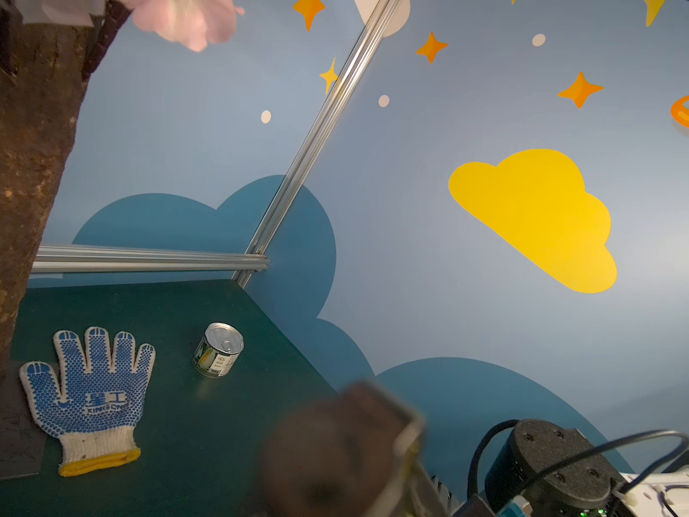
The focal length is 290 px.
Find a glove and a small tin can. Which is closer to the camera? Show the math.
Glove: at (89, 412), depth ≈ 35.7 cm
Small tin can: at (218, 350), depth ≈ 49.4 cm
Comparison: 35.7 < 49.4
Answer: glove
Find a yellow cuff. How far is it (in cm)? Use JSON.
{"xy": [112, 460], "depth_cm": 33.4}
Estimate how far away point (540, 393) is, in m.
0.573
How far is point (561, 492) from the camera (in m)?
0.191
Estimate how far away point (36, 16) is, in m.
0.117
